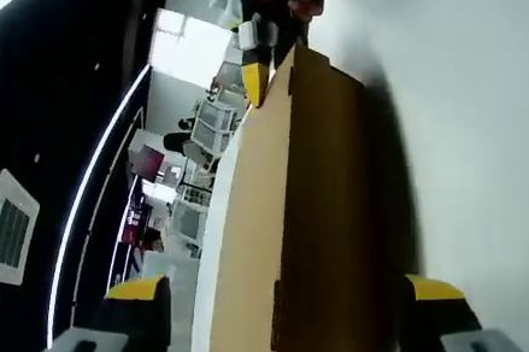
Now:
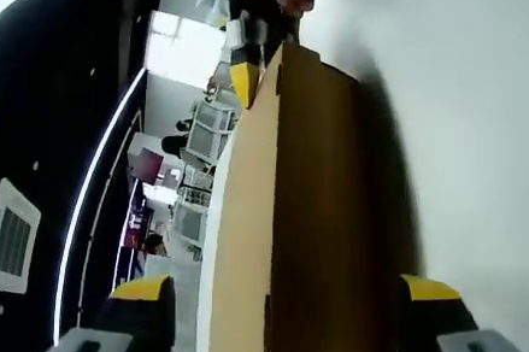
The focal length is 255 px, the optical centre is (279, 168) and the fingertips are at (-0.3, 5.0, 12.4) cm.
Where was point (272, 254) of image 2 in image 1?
[283, 246]
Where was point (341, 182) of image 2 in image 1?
[347, 179]
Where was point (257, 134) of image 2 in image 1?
[267, 132]
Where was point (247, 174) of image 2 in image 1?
[256, 170]
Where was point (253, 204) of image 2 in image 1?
[262, 194]
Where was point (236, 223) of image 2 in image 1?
[244, 217]
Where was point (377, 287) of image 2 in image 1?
[378, 286]
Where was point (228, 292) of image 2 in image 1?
[233, 281]
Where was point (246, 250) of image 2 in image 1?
[254, 238]
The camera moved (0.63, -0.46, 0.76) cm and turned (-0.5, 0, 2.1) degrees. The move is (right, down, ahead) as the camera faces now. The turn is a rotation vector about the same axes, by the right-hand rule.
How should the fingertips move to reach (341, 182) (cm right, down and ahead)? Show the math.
In image 1: (347, 179)
Lens distortion: small
Without the rotation = (347, 179) rotated by (0.5, 0, -2.1) degrees = (347, 174)
Parallax in y = 174 - 182 = -8 px, too small to triangulate
Depth: about 18.0 cm
Right of the camera = (x - centre x) * depth / focal length = (341 - 279) * 18.0 / 255 = 4.4 cm
Down from the camera = (y - centre y) * depth / focal length = (182 - 168) * 18.0 / 255 = 1.0 cm
From the fingertips = (right, down, depth) - fingertips = (4.4, 1.0, 18.0) - (-0.3, 5.0, 12.4) = (4.7, -4.0, 5.6) cm
If I closed now, would that point be between the fingertips? no
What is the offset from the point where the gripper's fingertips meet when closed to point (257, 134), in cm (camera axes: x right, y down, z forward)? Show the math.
In image 1: (267, 132)
Lens distortion: small
Without the rotation = (267, 132) rotated by (0.5, 0, -2.1) degrees = (266, 130)
Parallax in x = 266 - 257 = 9 px, too small to triangulate
Depth: about 22.0 cm
Right of the camera = (x - centre x) * depth / focal length = (257 - 279) * 22.0 / 255 = -1.9 cm
Down from the camera = (y - centre y) * depth / focal length = (134 - 168) * 22.0 / 255 = -2.9 cm
From the fingertips = (right, down, depth) - fingertips = (-1.9, -2.9, 22.0) - (-0.3, 5.0, 12.4) = (-1.6, -7.9, 9.6) cm
If I closed now, would that point be between the fingertips? no
